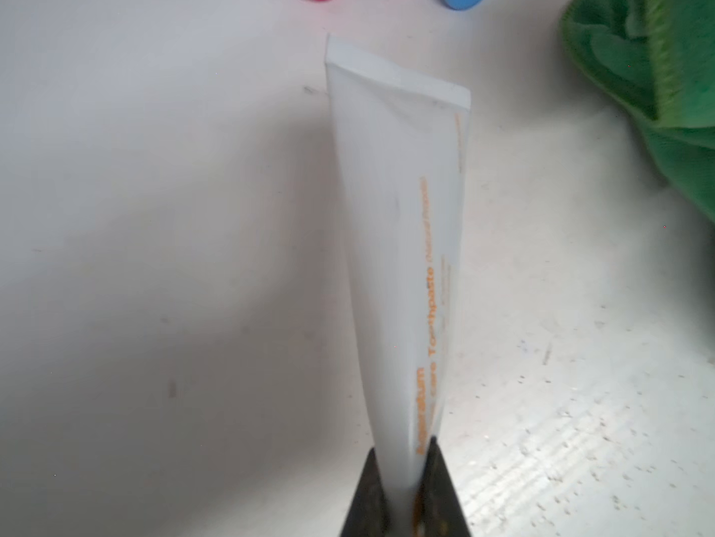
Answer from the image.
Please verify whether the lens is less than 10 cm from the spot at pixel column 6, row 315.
no
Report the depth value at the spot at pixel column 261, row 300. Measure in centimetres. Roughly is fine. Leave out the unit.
18
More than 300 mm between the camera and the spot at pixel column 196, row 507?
no
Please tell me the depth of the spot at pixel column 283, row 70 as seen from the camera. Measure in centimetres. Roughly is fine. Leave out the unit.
20
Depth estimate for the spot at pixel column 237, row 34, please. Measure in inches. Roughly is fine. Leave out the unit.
8
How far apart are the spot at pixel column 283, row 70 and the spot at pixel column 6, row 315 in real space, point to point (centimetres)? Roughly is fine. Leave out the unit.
18
